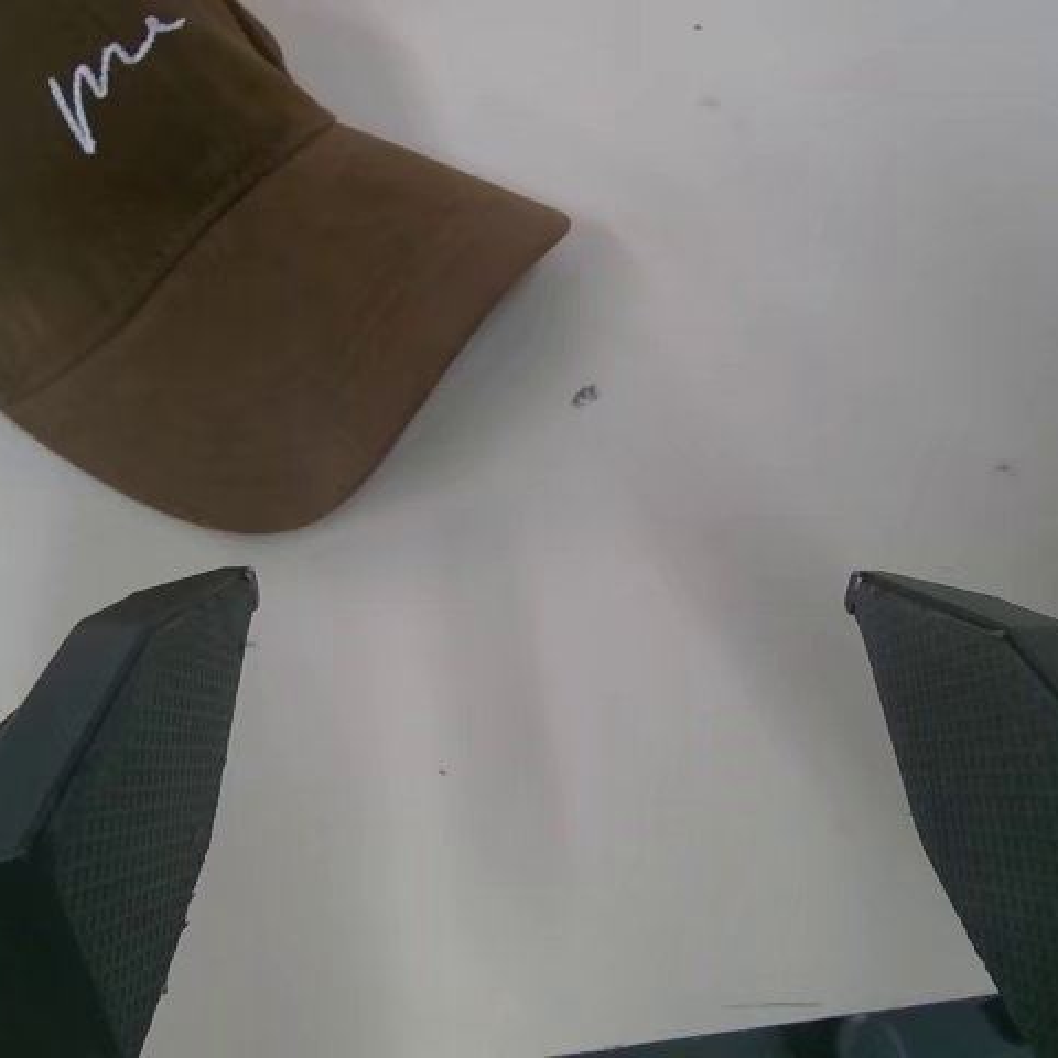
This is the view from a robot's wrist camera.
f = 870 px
Length of the brim (longest side)? In cm, please. No need to be exact.

13 cm

Depth estimate for the cap, please. In cm, please. No need to be exact.

23 cm

